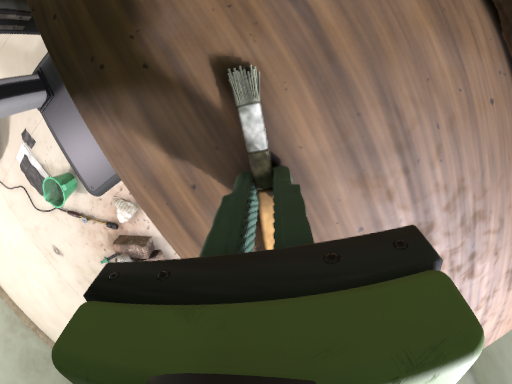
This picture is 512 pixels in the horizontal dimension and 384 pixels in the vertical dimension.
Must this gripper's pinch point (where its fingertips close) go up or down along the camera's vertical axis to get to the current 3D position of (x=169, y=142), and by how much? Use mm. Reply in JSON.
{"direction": "up", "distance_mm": 31}

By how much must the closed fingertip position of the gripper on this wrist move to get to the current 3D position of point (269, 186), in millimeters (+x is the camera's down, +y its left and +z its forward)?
(2, -2, -9)

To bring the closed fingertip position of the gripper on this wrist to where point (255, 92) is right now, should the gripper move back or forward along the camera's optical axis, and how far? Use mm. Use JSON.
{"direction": "back", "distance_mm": 36}

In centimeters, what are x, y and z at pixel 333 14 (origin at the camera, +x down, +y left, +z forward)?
(-11.8, -5.2, 13.7)

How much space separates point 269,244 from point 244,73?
126 millimetres

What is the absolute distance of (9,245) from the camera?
137.3 cm

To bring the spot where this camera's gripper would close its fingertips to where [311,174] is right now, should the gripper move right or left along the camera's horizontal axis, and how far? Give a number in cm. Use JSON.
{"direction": "right", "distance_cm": 3.4}

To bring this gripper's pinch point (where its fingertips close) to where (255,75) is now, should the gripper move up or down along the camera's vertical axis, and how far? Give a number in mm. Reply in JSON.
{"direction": "up", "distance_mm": 68}

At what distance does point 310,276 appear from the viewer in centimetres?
6.2

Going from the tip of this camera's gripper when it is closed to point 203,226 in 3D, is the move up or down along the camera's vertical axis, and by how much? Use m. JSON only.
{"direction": "down", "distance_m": 0.034}

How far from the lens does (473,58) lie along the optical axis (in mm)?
134

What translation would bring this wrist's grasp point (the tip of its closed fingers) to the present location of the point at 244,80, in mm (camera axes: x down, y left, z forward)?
(-63, 14, -39)

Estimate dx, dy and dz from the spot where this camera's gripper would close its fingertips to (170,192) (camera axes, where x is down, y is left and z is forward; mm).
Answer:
(6, 76, 12)

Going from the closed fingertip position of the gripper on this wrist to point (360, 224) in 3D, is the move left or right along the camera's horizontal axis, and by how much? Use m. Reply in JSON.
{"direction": "right", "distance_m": 0.080}

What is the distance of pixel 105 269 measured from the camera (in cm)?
8.0

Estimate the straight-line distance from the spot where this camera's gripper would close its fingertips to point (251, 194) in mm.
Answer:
30

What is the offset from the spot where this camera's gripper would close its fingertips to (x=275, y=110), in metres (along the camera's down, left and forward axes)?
(-0.050, -0.006, -0.018)

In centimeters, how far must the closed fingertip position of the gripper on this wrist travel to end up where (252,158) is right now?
2.6

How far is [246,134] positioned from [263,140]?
12 mm
